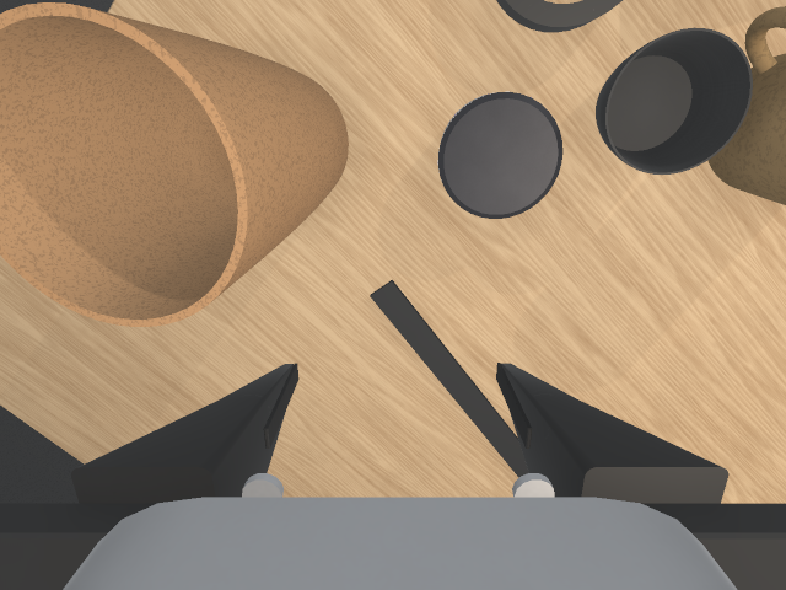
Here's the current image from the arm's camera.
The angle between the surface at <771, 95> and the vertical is 1 degree.
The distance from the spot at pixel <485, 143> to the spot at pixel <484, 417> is 10.1 inches.
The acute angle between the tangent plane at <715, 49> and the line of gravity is 8 degrees.
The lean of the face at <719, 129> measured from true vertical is 7 degrees.
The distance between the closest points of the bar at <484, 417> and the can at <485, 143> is 3.5 inches.
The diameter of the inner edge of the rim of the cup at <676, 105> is 3.0 inches.
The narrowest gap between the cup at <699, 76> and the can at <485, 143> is 0.9 inches.
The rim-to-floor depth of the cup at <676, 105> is 1.9 inches.
